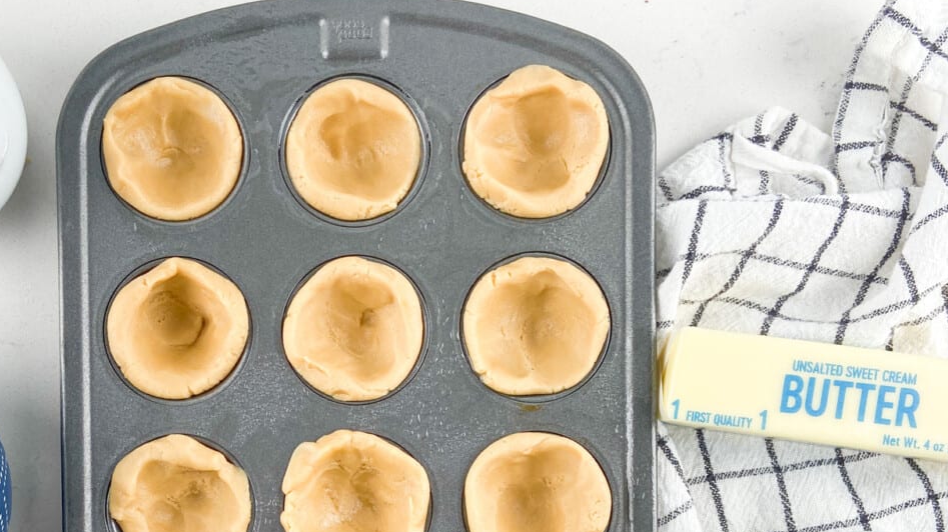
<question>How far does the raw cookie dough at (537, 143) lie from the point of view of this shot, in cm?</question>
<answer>The depth is 51.2 centimeters.</answer>
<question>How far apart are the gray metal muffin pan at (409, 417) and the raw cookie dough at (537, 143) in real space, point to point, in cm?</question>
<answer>~9.9 centimeters</answer>
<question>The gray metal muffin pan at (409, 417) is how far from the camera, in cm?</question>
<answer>50.1 centimeters.</answer>
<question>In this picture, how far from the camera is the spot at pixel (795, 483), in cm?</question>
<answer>Close to 52.2 centimeters.</answer>
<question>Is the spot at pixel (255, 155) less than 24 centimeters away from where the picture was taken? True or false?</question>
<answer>False.</answer>
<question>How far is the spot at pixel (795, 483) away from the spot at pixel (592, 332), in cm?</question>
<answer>roughly 9.0 centimeters</answer>
